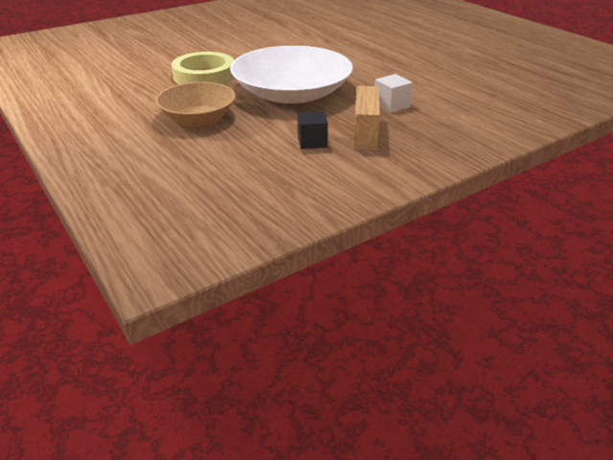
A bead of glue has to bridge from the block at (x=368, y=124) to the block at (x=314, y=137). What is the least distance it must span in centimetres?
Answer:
3.5cm
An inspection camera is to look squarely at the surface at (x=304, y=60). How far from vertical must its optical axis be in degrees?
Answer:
46°
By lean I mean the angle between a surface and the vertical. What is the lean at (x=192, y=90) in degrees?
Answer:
34°
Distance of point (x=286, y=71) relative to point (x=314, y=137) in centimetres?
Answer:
25.3cm
